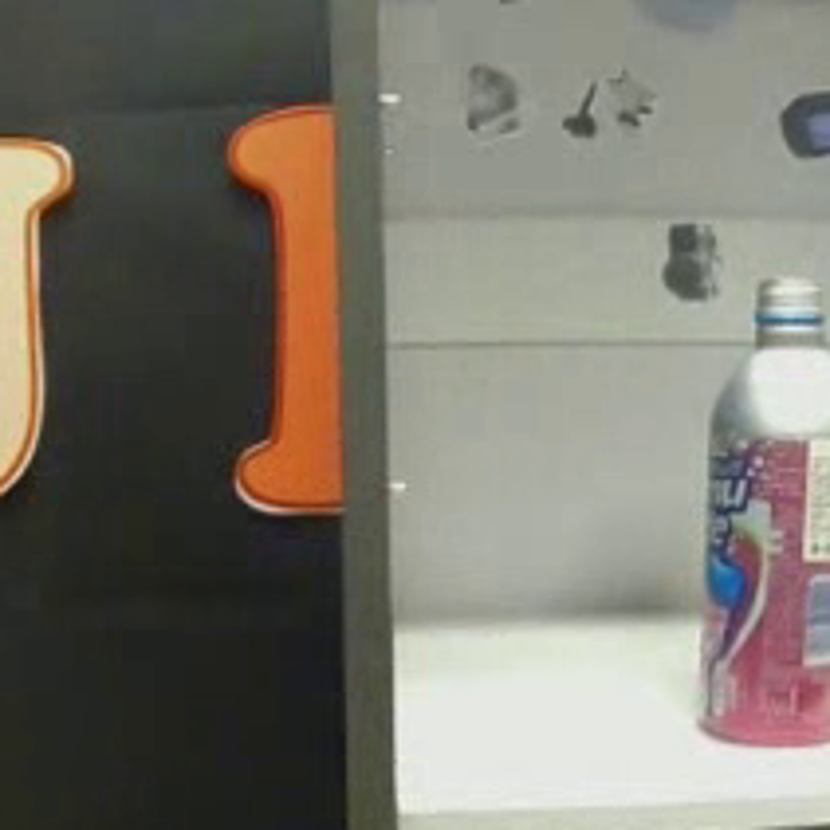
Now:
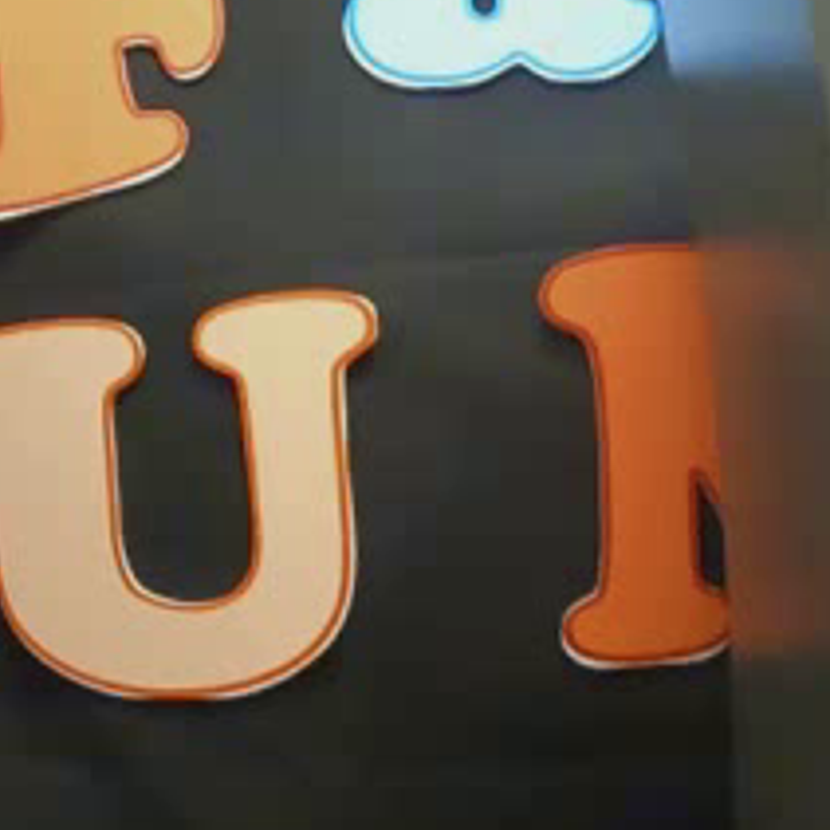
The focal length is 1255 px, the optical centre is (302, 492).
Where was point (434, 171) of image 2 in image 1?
[144, 26]
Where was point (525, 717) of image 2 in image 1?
[198, 556]
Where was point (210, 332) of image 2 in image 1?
out of view
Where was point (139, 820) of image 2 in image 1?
out of view
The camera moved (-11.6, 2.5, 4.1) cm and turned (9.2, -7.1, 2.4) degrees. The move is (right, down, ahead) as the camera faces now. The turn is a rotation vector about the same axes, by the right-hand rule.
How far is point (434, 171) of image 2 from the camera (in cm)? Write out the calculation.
Same point in image 1: (144, 26)
Lens distortion: too large to triangulate
Estimated depth ≈ 89.6 cm
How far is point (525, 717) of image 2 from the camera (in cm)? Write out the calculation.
Same point in image 1: (198, 556)
Lens distortion: too large to triangulate
Estimated depth ≈ 85.8 cm
